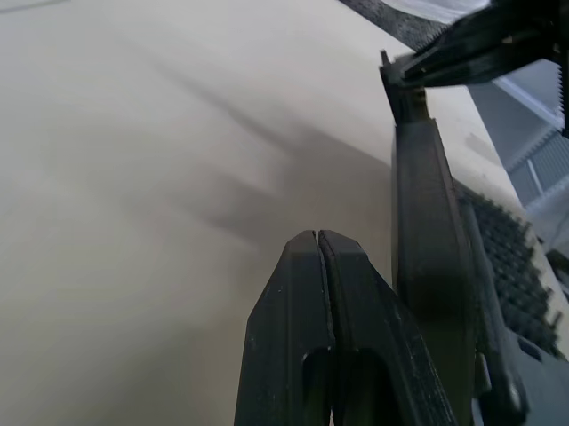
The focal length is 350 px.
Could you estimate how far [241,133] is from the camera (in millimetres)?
193

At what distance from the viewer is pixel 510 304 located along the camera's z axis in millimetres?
182

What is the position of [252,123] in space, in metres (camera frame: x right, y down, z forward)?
(-0.019, -0.052, 0.204)

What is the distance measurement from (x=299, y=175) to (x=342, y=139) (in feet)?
0.218

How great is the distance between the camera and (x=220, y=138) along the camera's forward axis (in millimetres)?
182

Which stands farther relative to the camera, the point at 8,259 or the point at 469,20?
the point at 469,20

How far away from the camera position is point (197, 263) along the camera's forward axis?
0.425 ft

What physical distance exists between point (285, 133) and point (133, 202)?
109mm

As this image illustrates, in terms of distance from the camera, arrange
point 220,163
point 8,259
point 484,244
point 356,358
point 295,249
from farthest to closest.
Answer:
point 484,244
point 220,163
point 8,259
point 295,249
point 356,358

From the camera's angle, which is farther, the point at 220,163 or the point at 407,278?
the point at 220,163

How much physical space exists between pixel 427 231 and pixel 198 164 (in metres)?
0.104

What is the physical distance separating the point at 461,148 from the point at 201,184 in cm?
32.4

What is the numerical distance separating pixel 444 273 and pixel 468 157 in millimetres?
323

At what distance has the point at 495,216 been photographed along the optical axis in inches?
10.13

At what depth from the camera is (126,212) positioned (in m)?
0.130

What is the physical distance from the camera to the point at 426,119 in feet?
0.538

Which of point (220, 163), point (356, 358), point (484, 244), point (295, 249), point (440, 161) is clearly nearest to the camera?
point (356, 358)

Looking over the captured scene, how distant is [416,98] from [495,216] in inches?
5.61

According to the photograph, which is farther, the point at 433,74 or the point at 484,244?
the point at 484,244

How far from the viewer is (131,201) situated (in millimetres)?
133

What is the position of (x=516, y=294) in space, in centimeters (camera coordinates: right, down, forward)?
(12.7, 4.5, 19.2)

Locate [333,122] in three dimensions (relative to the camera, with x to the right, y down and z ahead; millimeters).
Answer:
(35, -66, 254)

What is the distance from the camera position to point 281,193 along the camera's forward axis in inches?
6.91
